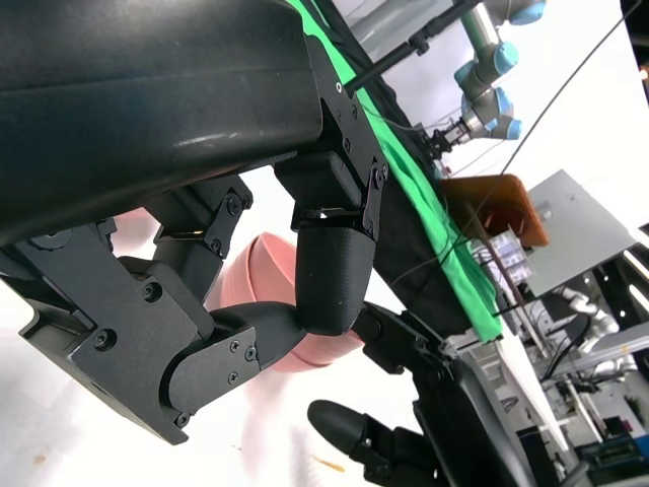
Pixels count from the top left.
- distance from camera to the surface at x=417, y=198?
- 91.6 cm.
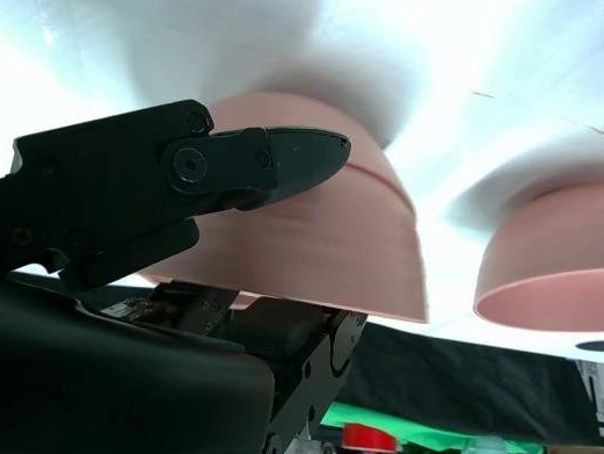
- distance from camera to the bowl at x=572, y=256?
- 20.1 cm.
